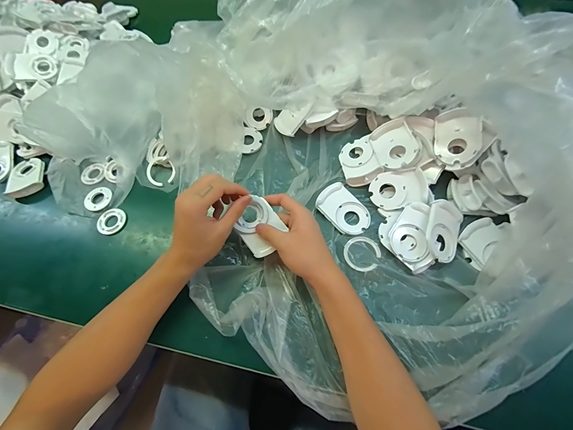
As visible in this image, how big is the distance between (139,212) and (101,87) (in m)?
0.197

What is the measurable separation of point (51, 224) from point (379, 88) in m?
0.570

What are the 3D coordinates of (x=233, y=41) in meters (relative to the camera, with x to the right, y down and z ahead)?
(-0.094, -0.306, 0.465)

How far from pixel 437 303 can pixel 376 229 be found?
4.79 inches

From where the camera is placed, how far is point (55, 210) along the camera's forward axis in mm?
442

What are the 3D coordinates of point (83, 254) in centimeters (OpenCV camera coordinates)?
(-30.5, 5.9, 39.8)

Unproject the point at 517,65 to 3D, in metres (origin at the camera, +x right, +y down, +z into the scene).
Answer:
(0.225, -0.145, 0.257)

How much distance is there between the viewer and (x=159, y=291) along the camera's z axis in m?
0.319

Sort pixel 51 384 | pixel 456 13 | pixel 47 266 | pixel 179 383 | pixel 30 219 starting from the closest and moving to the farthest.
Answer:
pixel 51 384
pixel 456 13
pixel 47 266
pixel 30 219
pixel 179 383

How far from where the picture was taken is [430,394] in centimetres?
29.8

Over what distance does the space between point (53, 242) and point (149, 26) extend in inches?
41.24

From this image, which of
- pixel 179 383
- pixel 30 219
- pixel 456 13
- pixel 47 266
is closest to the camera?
pixel 456 13

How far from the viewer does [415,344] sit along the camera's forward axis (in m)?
0.292

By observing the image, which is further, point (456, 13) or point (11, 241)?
point (11, 241)

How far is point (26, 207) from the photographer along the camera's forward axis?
449 millimetres

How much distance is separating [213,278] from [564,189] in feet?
1.299

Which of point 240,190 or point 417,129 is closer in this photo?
point 240,190

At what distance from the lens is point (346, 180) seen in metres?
0.427

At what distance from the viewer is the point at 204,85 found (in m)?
0.401

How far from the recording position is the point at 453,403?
0.940 feet

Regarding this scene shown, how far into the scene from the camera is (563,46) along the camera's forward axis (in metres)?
0.243

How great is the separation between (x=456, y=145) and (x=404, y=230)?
0.499 feet
